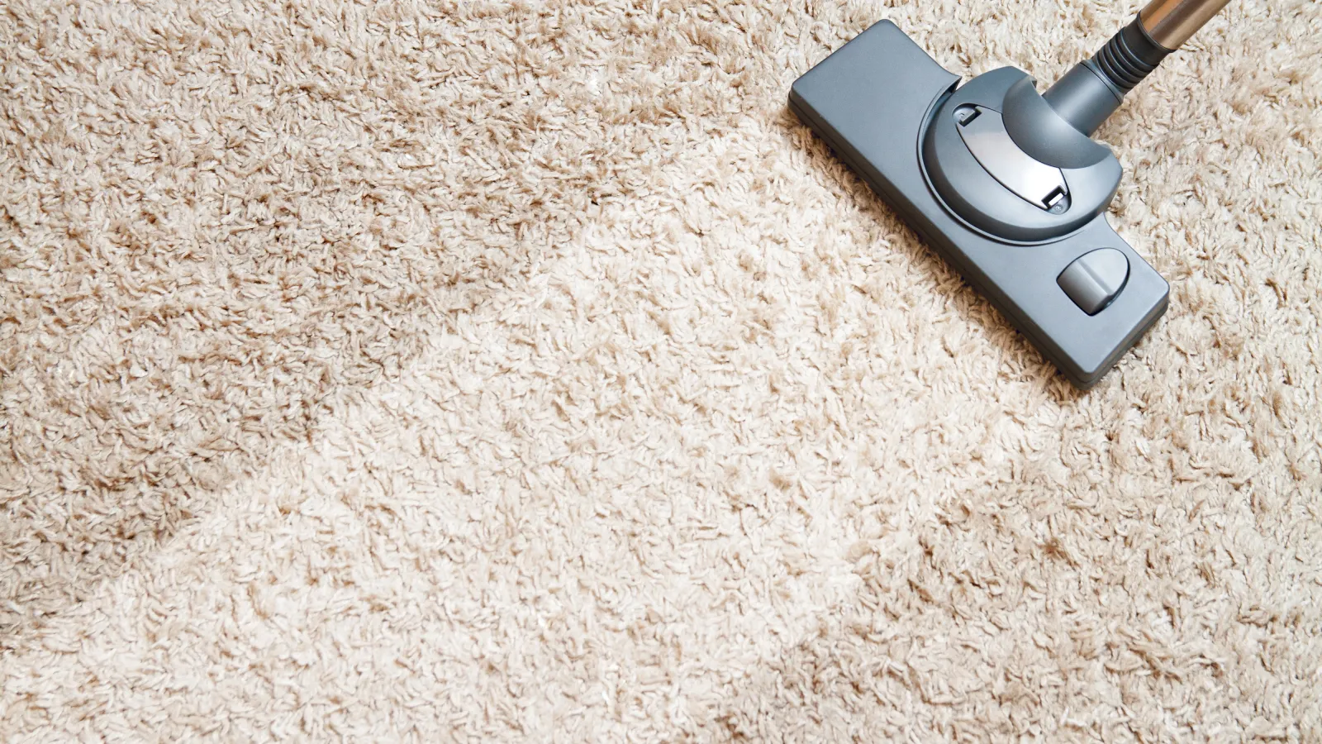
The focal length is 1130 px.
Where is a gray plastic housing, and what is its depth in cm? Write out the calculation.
Position in the image: (1006, 273)
Edge pixels: (824, 61), (1120, 355)
Size in pixels = √((1120 - 824)² + (355 - 61)²) = 417 px
Physical size ≈ 26.4 cm
Depth = focal length × physical size / size in pixels = 1130 × 26.4 / 417 = 71.5 cm
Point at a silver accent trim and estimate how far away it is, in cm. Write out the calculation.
Position in the image: (1010, 160)
Edge pixels: (962, 118), (1058, 202)
Size in pixels = √((1058 - 962)² + (202 - 118)²) = 128 px
Physical size ≈ 7.8 cm
Depth = focal length × physical size / size in pixels = 1130 × 7.8 / 128 = 68.9 cm
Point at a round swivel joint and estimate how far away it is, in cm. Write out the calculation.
Position in the image: (1015, 160)
Edge pixels: (934, 116), (1103, 211)
Size in pixels = √((1103 - 934)² + (211 - 116)²) = 194 px
Physical size ≈ 11.9 cm
Depth = focal length × physical size / size in pixels = 1130 × 11.9 / 194 = 69.3 cm
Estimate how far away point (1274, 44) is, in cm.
76.5
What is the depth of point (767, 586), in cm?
69.3
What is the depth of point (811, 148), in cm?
75.8
